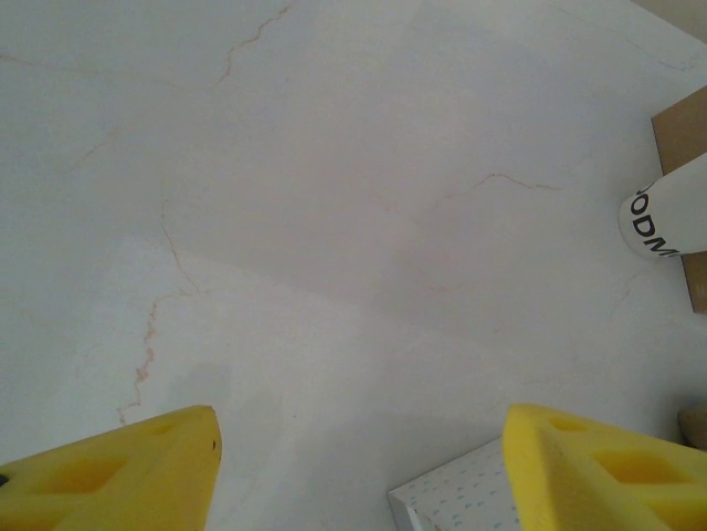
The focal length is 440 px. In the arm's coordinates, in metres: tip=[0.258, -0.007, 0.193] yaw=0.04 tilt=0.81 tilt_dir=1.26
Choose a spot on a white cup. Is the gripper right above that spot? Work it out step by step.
White cup: at (664, 218)
Going straight down, the gripper lands at: (258, 410)
Gap right in the picture ≈ 0.311 m
Gap up in the picture ≈ 0.144 m
Picture right, in the arm's axes = (cos(yaw), sin(yaw)) = (cos(0.04), sin(0.04)) = (0.999, 0.040)
Picture up, in the arm's axes = (-sin(yaw), cos(yaw)) = (-0.040, 0.999)
Move = gap right · picture right + gap up · picture up = 0.311 · (0.999, 0.040) + 0.144 · (-0.040, 0.999) = (0.305, 0.156) m
New position = tip + move = (0.258, -0.007) + (0.305, 0.156) = (0.563, 0.149) m
Length of the move = √(0.305² + 0.156²) = 0.343 m
Lined up (within 0.02 m)? 0.343 ≥ 0.02, so no
